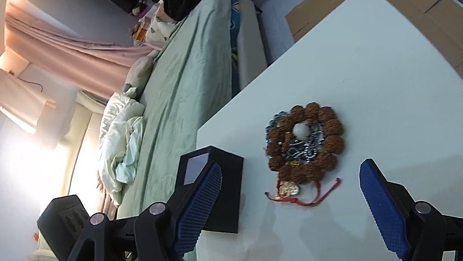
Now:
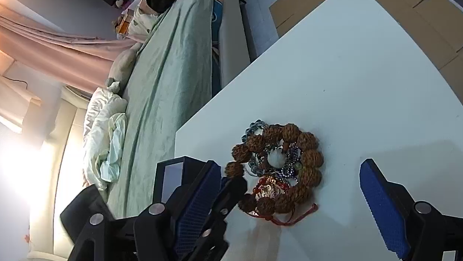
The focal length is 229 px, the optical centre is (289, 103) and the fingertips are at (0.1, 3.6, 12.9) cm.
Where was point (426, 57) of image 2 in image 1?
[440, 56]
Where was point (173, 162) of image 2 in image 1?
[197, 154]
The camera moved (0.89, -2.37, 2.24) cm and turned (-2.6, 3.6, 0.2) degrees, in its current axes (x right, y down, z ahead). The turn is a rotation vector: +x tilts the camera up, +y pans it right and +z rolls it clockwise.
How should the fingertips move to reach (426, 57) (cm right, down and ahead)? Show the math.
In image 1: (440, 56)
Lens distortion: too large to triangulate
Estimated depth ~ 17.5 cm
Right of the camera ~ 12.2 cm
Down from the camera ~ -4.1 cm
From the fingertips = (right, down, depth) - fingertips = (12.2, -4.1, 17.5) - (0.1, 3.6, 12.9) = (12.1, -7.7, 4.6) cm
If I closed now, would that point be between the fingertips? no
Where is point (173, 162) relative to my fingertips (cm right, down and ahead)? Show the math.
In image 1: (197, 154)
Lens distortion: too large to triangulate
Estimated depth ~ 30.4 cm
Right of the camera ~ -17.4 cm
Down from the camera ~ 8.8 cm
From the fingertips = (right, down, depth) - fingertips = (-17.4, 8.8, 30.4) - (0.1, 3.6, 12.9) = (-17.5, 5.2, 17.5) cm
If I closed now, would that point be between the fingertips? no
